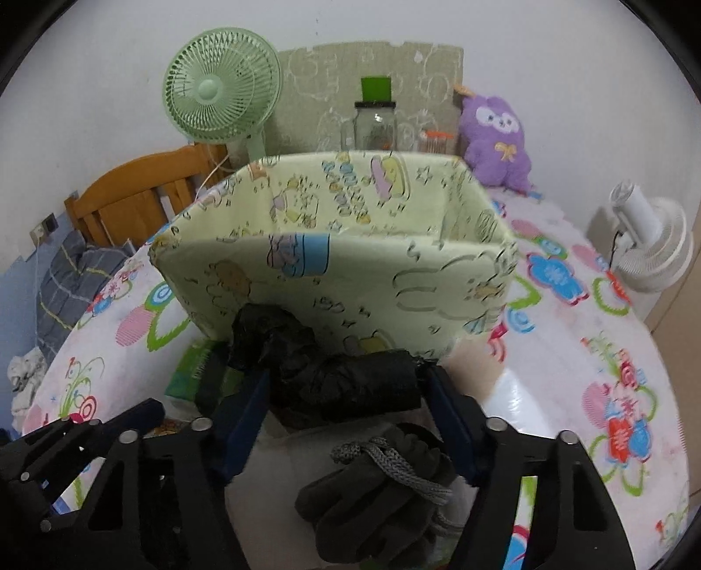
depth of point (473,228)
Use cm.
approximately 14.3 centimeters
i need the depth for point (135,400)
Use cm.
approximately 15.6 centimeters
For this image, determine the depth of point (435,133). Use cm.
approximately 41.7 centimeters
Give me the depth of point (230,473). Use cm.
approximately 6.3 centimeters
Find out if point (411,319) is farther than 20 centimeters from the camera
no
